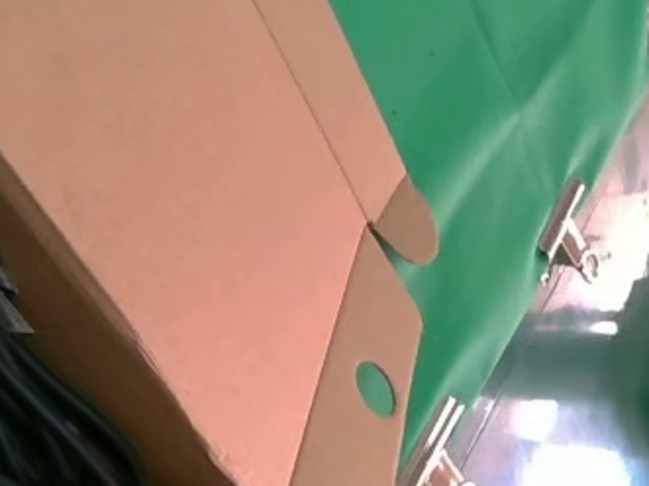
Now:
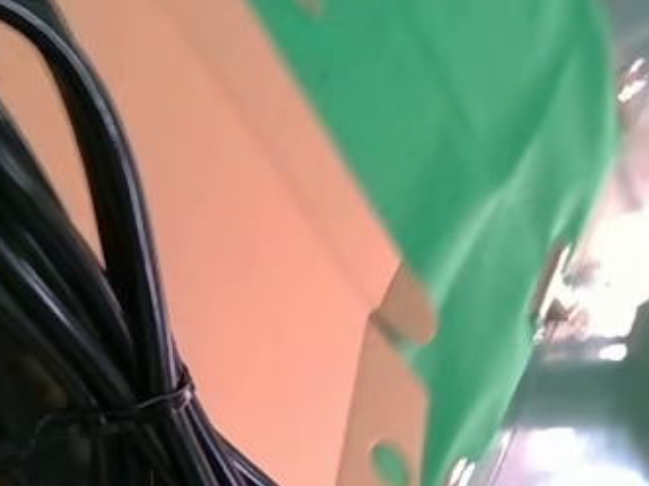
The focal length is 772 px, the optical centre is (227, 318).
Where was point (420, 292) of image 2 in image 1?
[424, 209]
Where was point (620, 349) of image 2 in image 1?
[612, 325]
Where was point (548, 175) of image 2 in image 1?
[570, 104]
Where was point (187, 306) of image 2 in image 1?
[153, 168]
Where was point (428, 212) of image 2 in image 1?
[440, 123]
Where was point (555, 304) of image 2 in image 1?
[568, 239]
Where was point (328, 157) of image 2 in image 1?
[334, 41]
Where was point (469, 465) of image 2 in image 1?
[458, 407]
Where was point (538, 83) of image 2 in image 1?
[569, 1]
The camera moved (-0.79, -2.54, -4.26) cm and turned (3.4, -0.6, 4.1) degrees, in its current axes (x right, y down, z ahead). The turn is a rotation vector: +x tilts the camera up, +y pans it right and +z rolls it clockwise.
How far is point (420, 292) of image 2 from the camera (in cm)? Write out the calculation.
Same point in image 1: (424, 209)
Lens distortion: small
Without the rotation = (424, 209) rotated by (-3.4, 0.6, -4.1) degrees = (425, 241)
Parallax in y = 241 - 292 = -51 px
Pixels from centre = 241 - 318 = -77 px
Depth = (focal length · move down - pixels from centre · move ahead) / parallax = (772 · (-2.54) - (-77) · (-4.26)) / (-51) = (-1960.88 - 328.02) / (-51) = -2288.9 / (-51) = 44.9 cm
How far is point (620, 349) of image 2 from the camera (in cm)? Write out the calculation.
Same point in image 1: (612, 325)
Lens distortion: small
Without the rotation = (612, 325) rotated by (-3.4, 0.6, -4.1) degrees = (624, 343)
Parallax in y = 343 - 349 = -6 px, too small to triangulate
Depth ≈ 287.3 cm
